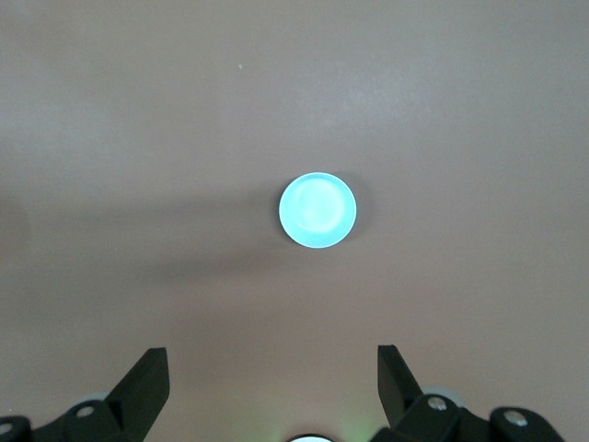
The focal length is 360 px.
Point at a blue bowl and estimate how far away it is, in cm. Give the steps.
Location: (317, 203)
Edges: (279, 210), (355, 210)
Apparent size = 355 - 279 = 76 px
True size ≈ 12.3 cm
Depth = focal length · true size / apparent size = 360 · 12.3 / 76 = 58.3 cm
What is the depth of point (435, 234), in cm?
60.7
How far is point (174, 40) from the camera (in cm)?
55.1
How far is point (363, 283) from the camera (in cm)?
63.0
